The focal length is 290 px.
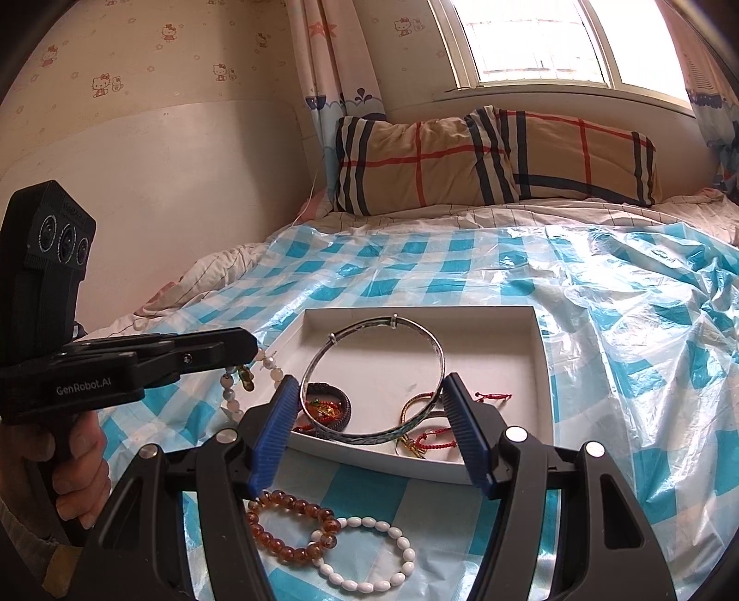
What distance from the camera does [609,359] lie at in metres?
0.182

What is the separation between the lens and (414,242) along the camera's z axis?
26.92 inches

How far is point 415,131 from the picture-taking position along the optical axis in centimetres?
83.3

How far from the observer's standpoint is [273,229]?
43.51 inches

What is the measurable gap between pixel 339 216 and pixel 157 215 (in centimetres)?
64.3

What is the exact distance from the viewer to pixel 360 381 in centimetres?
28.8

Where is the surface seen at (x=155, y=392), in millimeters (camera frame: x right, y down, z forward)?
(-303, 116, 302)

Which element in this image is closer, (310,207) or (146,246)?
(146,246)

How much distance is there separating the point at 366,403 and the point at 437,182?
768 mm

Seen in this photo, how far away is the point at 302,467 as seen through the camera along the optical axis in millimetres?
207

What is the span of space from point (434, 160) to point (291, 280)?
0.591 m

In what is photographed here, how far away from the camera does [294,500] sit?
0.174 metres

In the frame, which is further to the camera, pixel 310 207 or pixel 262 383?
pixel 310 207

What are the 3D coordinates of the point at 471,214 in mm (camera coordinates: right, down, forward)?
(276, -263, 720)

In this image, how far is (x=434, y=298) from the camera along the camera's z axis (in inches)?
15.85

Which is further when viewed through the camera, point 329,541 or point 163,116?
point 163,116

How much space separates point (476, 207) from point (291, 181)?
2.710 ft

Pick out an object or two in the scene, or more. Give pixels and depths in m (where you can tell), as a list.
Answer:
- white bead bracelet (370, 555)
- tray (499, 352): 0.271 m
- silver bangle (370, 370)
- amber bead bracelet (287, 527)
